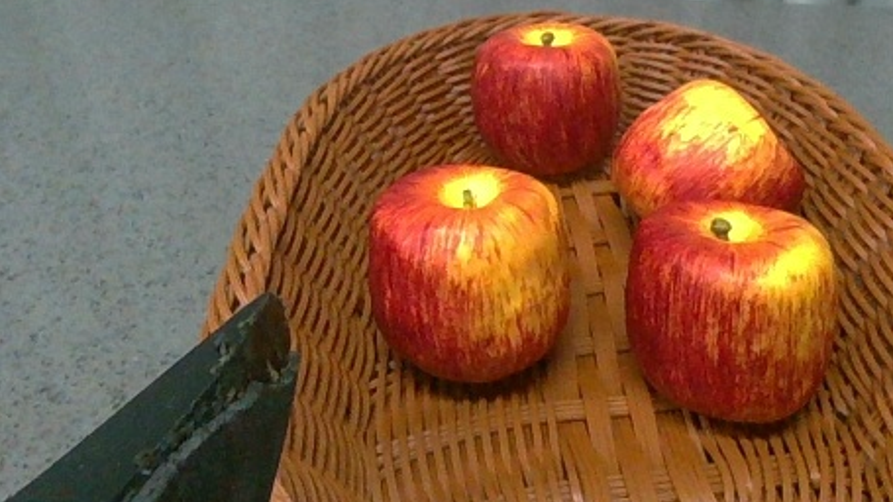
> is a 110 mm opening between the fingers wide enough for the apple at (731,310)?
Yes
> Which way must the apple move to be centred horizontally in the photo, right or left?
Left
